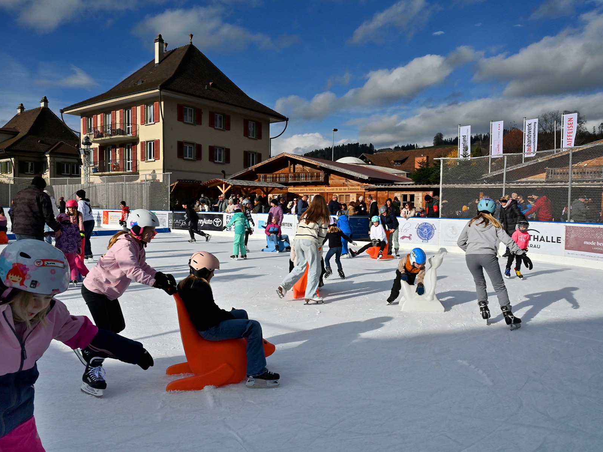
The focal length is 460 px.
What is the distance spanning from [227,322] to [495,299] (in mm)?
5056

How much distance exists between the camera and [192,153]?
31.1 meters

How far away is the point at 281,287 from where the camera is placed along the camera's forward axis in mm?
6371

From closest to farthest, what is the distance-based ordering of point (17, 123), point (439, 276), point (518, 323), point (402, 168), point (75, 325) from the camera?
point (75, 325)
point (518, 323)
point (439, 276)
point (17, 123)
point (402, 168)

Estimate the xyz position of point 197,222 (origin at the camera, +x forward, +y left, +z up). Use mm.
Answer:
(15811, 3618, 137)

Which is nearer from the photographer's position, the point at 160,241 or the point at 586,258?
the point at 586,258

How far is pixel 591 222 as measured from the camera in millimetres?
11469

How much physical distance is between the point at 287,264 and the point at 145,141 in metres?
22.6

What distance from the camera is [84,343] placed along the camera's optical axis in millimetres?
2105

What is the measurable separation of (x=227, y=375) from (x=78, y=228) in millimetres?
5629

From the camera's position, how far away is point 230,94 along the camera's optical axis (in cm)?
3429

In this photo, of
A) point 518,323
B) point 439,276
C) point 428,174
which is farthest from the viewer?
point 428,174

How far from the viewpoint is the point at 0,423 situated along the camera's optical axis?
1.71m

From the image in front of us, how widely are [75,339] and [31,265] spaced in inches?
22.5

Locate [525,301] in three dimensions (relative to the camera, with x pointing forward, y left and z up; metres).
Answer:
(7.02, -3.41, -1.16)

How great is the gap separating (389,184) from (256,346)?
25068 millimetres

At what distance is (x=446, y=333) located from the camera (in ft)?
17.1

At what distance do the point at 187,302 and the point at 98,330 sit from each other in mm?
1210

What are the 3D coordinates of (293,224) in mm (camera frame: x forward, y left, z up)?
(17419, 296, 64)

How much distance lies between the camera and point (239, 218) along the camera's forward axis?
11.2m

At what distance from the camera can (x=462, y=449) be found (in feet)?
8.98

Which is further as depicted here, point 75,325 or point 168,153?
point 168,153

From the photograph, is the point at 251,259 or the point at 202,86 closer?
the point at 251,259
